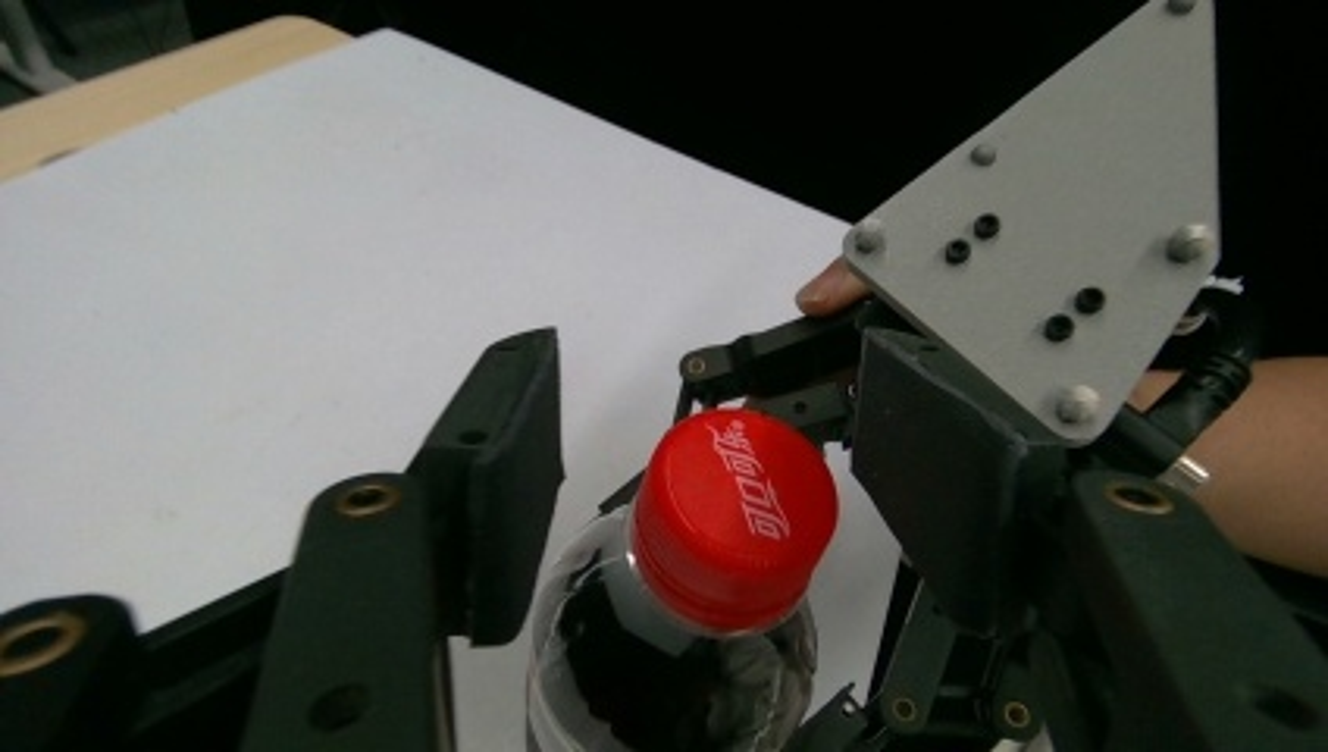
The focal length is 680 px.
If you stretched a string from the red cap located at <734, 512> straight to the bottle located at <671, 615>, how long would it be (cm)?
2.3
Before I do anything, I need to know how wide the red cap located at <734, 512> is. In cm, please.
2.9
